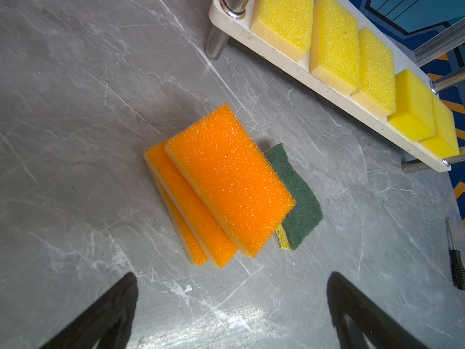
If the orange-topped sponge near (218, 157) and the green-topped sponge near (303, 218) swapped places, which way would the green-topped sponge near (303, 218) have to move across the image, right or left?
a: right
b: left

b

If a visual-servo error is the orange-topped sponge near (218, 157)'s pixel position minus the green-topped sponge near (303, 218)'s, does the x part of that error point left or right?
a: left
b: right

a

